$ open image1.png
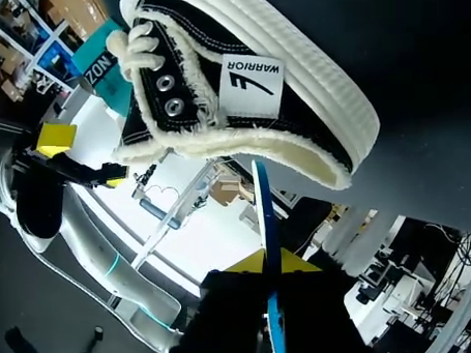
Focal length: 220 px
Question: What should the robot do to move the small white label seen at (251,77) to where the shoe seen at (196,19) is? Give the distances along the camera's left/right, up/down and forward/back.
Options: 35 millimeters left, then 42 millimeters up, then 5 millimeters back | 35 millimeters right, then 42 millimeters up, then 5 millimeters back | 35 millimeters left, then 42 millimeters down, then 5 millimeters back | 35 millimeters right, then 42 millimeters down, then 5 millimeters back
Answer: 35 millimeters left, then 42 millimeters up, then 5 millimeters back

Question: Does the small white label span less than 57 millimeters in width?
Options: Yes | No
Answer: Yes

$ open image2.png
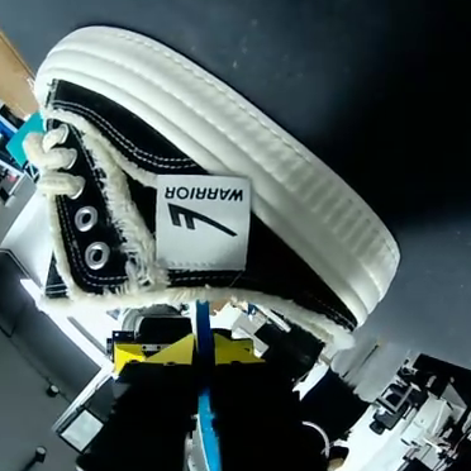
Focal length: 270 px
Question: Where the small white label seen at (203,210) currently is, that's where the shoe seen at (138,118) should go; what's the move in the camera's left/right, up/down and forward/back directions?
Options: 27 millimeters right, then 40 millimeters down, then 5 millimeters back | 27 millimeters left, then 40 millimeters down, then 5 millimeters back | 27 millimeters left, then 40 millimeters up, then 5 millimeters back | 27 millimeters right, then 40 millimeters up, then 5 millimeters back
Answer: 27 millimeters right, then 40 millimeters down, then 5 millimeters back

